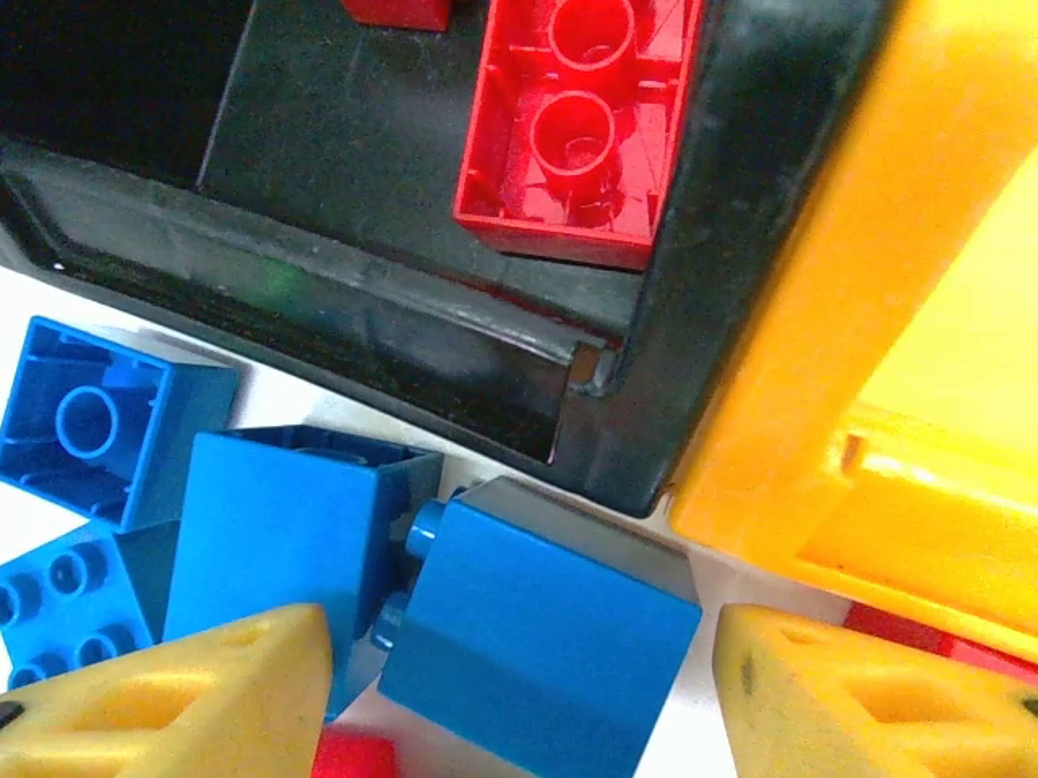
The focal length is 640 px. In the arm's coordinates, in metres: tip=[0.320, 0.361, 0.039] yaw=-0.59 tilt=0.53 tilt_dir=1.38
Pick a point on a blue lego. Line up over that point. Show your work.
Blue lego: at (542, 632)
Going straight down, the gripper lands at: (523, 636)
Gap right in the picture ≈ 0.004 m
Gap up in the picture ≈ 0.001 m
Picture right, in the arm's axes = (cos(yaw), sin(yaw)) = (cos(-0.59), sin(-0.59)) = (0.831, -0.556)
Picture up, in the arm's axes = (-sin(yaw), cos(yaw)) = (0.556, 0.831)
Move = gap right * picture right + gap up * picture up = 0.004 * (0.831, -0.556) + 0.001 * (0.556, 0.831) = (0.004, -0.001) m
New position = tip + move = (0.320, 0.361) + (0.004, -0.001) = (0.324, 0.360) m
Length of the move = sqrt(0.004^2 + (-0.001)^2) = 0.004 m
Lined up before the move (within 0.02 m)? 0.004 < 0.02, so yes
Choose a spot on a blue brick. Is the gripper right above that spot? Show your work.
Blue brick: at (289, 506)
Going straight down, the gripper lands at: (523, 636)
Gap right in the picture ≈ -0.035 m
Gap up in the picture ≈ 0.019 m
Picture right, in the arm's axes = (cos(yaw), sin(yaw)) = (cos(-0.59), sin(-0.59)) = (0.831, -0.556)
Picture up, in the arm's axes = (-sin(yaw), cos(yaw)) = (0.556, 0.831)
Move = gap right * picture right + gap up * picture up = -0.035 * (0.831, -0.556) + 0.019 * (0.556, 0.831) = (-0.019, 0.035) m
New position = tip + move = (0.320, 0.361) + (-0.019, 0.035) = (0.301, 0.396) m
Length of the move = sqrt((-0.019)^2 + 0.035^2) = 0.040 m
Lined up (within 0.02 m)? 0.040 >= 0.02, so no
